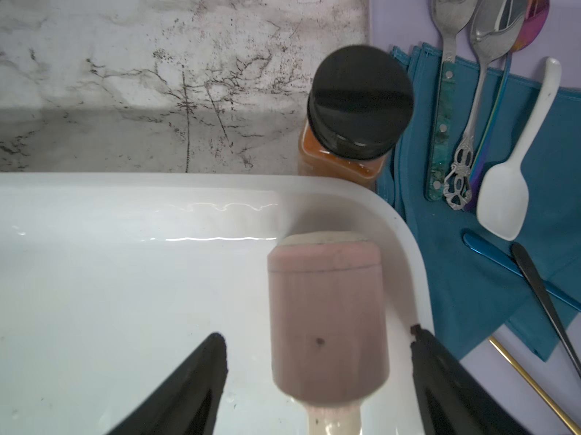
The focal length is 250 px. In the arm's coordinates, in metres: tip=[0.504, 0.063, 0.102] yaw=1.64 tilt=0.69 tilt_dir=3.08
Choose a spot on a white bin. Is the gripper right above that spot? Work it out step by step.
White bin: pixel (90, 187)
Where the gripper would land: (319, 349)
Gap right in the image ≈ -0.105 m
Gap up in the image ≈ 0.061 m
Image right, in the arm's axes = (cos(yaw), sin(yaw)) = (cos(1.64), sin(1.64)) = (-0.069, 0.998)
Image up, in the arm's axes = (-sin(yaw), cos(yaw)) = (-0.998, -0.069)
Move = gap right · image right + gap up · image up = -0.105 · (-0.069, 0.998) + 0.061 · (-0.998, -0.069) = (-0.054, -0.109) m
New position = tip + move = (0.504, 0.063) + (-0.054, -0.109) = (0.450, -0.046) m
Distance to move = √((-0.054)² + (-0.109)²) = 0.122 m
Lined up (within 0.02 m)? 0.122 ≥ 0.02, so no
